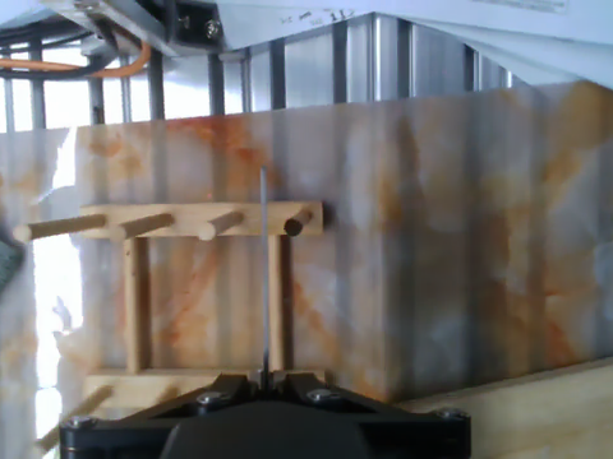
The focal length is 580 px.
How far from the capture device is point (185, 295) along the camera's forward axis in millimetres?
379

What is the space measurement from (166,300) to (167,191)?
0.237ft

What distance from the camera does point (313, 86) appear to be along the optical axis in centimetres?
36.5

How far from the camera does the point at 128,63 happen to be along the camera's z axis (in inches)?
14.37

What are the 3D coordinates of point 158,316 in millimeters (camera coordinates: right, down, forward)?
(-98, 58, 381)

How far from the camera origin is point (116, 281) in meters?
0.381

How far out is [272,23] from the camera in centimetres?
35.4

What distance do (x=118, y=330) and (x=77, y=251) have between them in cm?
6.0

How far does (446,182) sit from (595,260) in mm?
103

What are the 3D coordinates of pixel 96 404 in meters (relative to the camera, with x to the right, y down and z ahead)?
(-0.135, 0.113, 0.366)

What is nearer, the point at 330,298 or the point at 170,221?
the point at 170,221

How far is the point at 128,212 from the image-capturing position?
364 mm

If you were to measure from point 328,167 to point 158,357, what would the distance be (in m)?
0.170

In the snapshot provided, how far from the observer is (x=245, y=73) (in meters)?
0.366

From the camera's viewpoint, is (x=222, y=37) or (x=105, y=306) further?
(x=105, y=306)

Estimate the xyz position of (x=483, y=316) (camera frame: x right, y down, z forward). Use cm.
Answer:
(11.2, 5.5, 37.3)

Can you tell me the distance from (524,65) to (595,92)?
0.046m

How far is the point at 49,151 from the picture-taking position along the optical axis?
374 mm

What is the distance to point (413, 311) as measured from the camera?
0.375 m

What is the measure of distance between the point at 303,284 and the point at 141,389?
12.5cm
